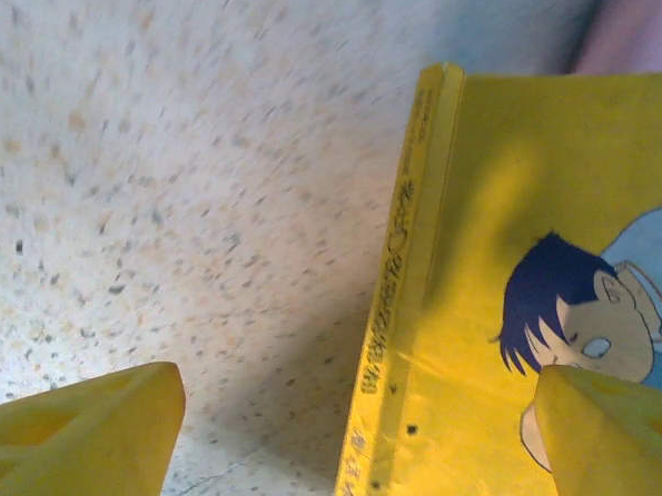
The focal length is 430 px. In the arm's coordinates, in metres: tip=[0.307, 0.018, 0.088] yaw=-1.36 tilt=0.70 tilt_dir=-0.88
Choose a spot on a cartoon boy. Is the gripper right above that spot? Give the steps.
Cartoon boy: pixel (622, 313)
Where the gripper would land: (226, 291)
Offset right in the picture: about 0.054 m
Offset up in the picture: about 0.013 m, after correcting for the viewing angle (in raw pixels, the point is below the landing spot)
Picture right, in the arm's axes = (cos(yaw), sin(yaw)) = (cos(-1.36), sin(-1.36)) = (0.209, -0.978)
Picture up, in the arm's axes = (-sin(yaw), cos(yaw)) = (0.978, 0.209)
Move = offset right * picture right + offset up * picture up = 0.054 * (0.209, -0.978) + 0.013 * (0.978, 0.209) = (0.024, -0.050) m
Goal = tip + move = (0.307, 0.018) + (0.024, -0.050) = (0.331, -0.032) m
Distance to move = sqrt(0.024^2 + (-0.050)^2) = 0.055 m
Lined up (within 0.02 m)? 0.055 >= 0.02, so no
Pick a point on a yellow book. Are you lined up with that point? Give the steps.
Yellow book: pixel (545, 242)
Where the gripper would land: (226, 291)
Offset right in the picture: about 0.049 m
Offset up in the picture: about 0.027 m
Picture right, in the arm's axes = (cos(yaw), sin(yaw)) = (cos(-1.36), sin(-1.36)) = (0.209, -0.978)
Picture up, in the arm's axes = (-sin(yaw), cos(yaw)) = (0.978, 0.209)
Move = offset right * picture right + offset up * picture up = 0.049 * (0.209, -0.978) + 0.027 * (0.978, 0.209) = (0.037, -0.042) m
Goal = tip + move = (0.307, 0.018) + (0.037, -0.042) = (0.344, -0.024) m
Distance to move = sqrt(0.037^2 + (-0.042)^2) = 0.056 m
Lined up (within 0.02 m)? 0.056 >= 0.02, so no
